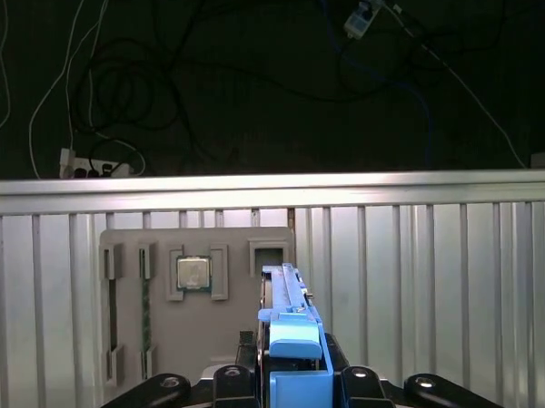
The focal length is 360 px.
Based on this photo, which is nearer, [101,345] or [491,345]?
[101,345]

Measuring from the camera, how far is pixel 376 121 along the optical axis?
1.268m

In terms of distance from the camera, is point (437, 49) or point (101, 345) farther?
point (437, 49)

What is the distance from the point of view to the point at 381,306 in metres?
0.409

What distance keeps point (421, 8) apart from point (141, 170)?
44.52 inches

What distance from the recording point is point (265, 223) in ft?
1.312

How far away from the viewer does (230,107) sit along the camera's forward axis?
1234 millimetres

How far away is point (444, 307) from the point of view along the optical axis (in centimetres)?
41.4

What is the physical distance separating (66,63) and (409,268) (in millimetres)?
1295

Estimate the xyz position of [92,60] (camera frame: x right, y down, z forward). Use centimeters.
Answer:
(-61.3, -49.0, 121.2)

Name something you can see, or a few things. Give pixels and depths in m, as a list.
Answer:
- small square silver processor chip (194, 273): 0.375 m

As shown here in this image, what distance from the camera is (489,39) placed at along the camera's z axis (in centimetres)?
128.6

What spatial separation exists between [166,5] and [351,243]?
1.174m

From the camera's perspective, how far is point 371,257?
409mm

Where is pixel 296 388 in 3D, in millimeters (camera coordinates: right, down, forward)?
(8, 60, 114)

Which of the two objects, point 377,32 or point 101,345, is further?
point 377,32

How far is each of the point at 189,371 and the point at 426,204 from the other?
0.324 meters

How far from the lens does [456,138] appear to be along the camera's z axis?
1.286m
